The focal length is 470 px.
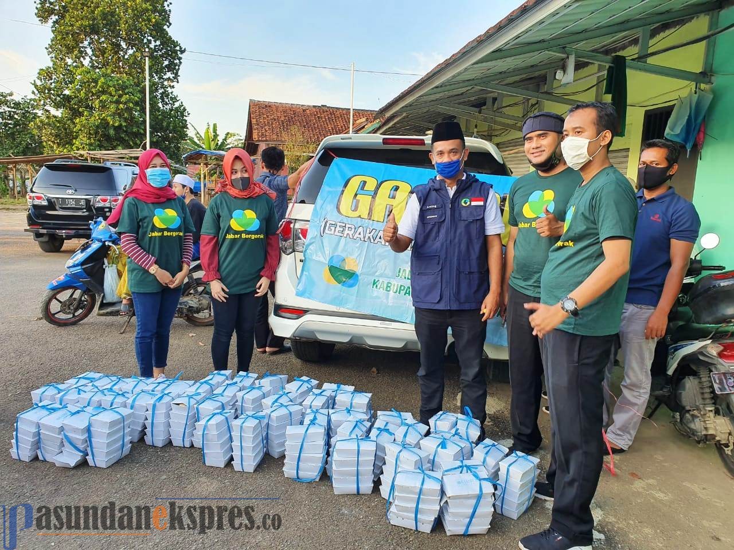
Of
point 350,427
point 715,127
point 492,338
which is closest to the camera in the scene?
point 350,427

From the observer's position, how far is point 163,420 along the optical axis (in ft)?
9.97

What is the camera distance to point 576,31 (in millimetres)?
4594

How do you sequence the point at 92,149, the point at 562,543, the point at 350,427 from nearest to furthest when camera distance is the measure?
the point at 562,543
the point at 350,427
the point at 92,149

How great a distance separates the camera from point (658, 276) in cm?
306

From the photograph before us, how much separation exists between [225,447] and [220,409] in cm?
29

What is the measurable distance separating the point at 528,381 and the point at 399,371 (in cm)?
175

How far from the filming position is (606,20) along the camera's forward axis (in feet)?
14.2

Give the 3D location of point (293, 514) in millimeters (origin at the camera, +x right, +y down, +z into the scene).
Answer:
(-385, 1252, 2465)

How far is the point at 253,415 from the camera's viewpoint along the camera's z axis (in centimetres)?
301

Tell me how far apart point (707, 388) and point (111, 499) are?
12.1 ft

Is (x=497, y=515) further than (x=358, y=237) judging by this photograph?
No

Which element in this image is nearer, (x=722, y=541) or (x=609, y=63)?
(x=722, y=541)

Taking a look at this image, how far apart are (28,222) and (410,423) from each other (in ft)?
36.3

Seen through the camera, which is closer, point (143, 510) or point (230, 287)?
point (143, 510)

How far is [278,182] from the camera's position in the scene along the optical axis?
4773 millimetres

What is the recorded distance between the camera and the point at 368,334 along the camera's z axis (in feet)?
11.9

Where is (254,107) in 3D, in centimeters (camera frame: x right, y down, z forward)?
(-793, -1187, 3334)

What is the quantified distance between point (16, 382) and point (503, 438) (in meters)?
4.00

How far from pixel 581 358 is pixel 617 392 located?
2.66 m

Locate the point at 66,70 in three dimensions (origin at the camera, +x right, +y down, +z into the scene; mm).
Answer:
(-15568, -10602, 24438)

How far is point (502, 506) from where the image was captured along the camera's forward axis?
8.25 feet

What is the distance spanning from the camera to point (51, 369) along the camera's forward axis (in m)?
4.31
